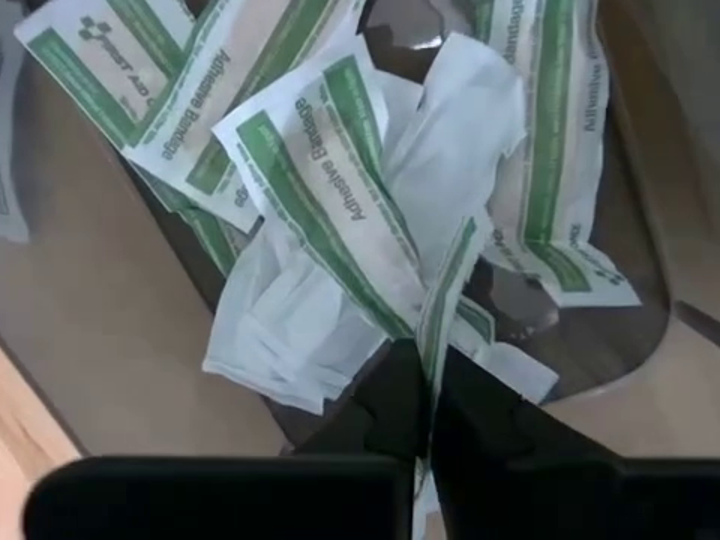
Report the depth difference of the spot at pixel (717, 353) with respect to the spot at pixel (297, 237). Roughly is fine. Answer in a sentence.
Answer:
Depth difference is 2cm.
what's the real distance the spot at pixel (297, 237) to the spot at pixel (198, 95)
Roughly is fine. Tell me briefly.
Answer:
Just about 4cm.
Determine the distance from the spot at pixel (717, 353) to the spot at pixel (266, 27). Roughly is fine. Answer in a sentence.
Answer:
They're about 15cm apart.
